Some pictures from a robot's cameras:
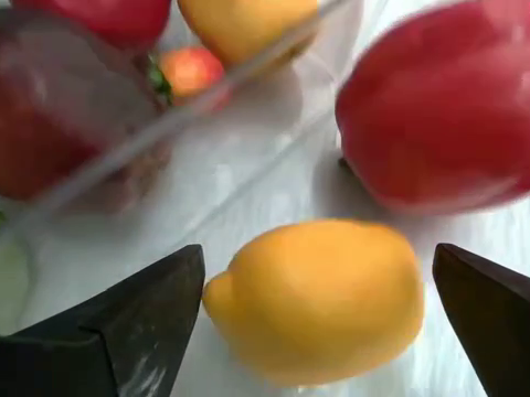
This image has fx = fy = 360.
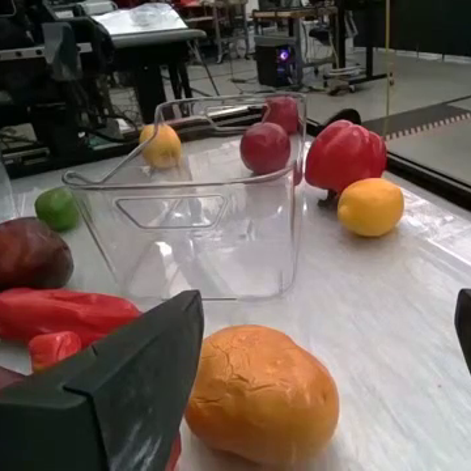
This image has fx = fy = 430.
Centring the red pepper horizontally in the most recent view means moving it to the right.
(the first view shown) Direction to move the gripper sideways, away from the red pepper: left.
